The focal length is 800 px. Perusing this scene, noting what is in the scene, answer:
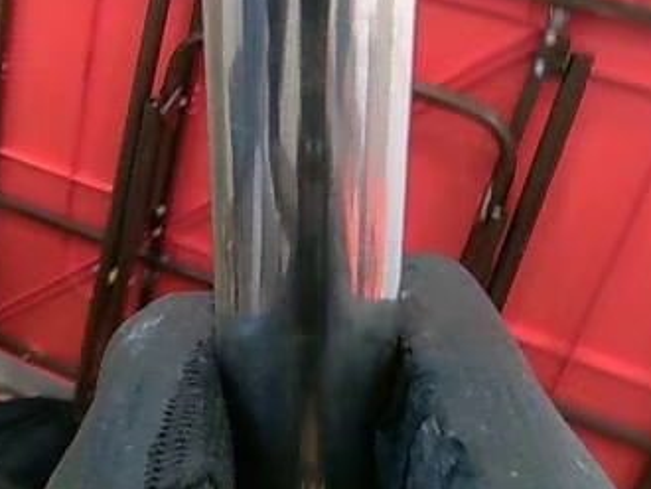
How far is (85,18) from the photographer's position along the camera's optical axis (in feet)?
2.90

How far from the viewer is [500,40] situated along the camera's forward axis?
0.80 metres

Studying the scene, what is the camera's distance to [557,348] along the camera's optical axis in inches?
36.12

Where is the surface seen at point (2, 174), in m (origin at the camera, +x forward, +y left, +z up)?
(0.986, 0.414, 0.089)

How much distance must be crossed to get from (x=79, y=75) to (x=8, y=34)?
10.5 centimetres

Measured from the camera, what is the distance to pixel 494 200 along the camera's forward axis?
81.8 centimetres

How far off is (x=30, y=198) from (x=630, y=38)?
70.6 centimetres

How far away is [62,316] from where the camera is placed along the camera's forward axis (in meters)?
1.05

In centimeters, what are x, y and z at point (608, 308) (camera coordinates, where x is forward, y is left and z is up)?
(88.9, -28.9, -6.3)

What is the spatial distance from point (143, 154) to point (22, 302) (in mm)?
335

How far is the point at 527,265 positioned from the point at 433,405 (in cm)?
83.9

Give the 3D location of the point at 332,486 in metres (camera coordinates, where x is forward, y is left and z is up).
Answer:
(0.081, 0.000, -0.023)

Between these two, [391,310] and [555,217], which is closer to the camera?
[391,310]

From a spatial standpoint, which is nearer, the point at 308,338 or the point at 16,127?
the point at 308,338

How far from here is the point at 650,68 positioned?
0.79 m

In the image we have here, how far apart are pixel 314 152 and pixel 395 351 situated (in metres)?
0.02

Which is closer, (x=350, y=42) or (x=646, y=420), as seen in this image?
(x=350, y=42)

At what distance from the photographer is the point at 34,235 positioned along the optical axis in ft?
3.31

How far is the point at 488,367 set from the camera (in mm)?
76

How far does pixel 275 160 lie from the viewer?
70 millimetres
